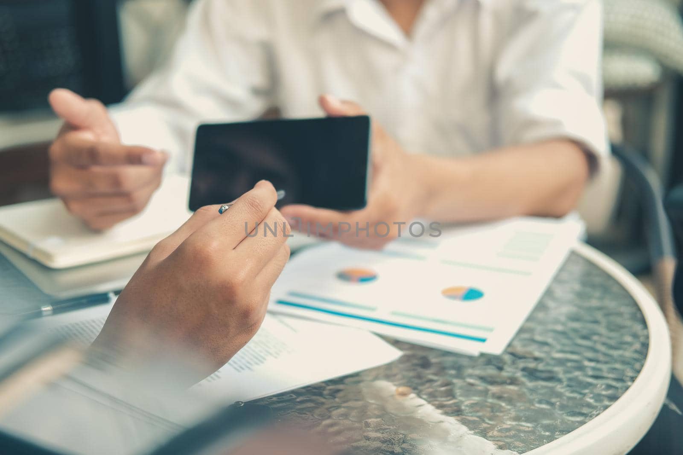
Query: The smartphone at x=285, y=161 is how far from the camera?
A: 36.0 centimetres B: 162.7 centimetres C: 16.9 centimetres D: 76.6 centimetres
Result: D: 76.6 centimetres
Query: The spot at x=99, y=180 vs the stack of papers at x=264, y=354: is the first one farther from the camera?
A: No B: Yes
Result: B: Yes
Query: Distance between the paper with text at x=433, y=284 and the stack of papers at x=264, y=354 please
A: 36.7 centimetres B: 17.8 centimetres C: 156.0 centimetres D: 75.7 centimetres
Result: B: 17.8 centimetres
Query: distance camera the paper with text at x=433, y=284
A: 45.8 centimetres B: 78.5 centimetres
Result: B: 78.5 centimetres
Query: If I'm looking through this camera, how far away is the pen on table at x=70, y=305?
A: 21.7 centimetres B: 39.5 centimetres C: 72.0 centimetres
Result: C: 72.0 centimetres
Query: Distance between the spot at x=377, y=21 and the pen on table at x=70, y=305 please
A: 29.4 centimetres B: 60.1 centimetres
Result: B: 60.1 centimetres
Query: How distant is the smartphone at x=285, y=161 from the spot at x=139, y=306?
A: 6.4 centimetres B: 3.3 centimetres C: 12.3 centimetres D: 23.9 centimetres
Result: D: 23.9 centimetres
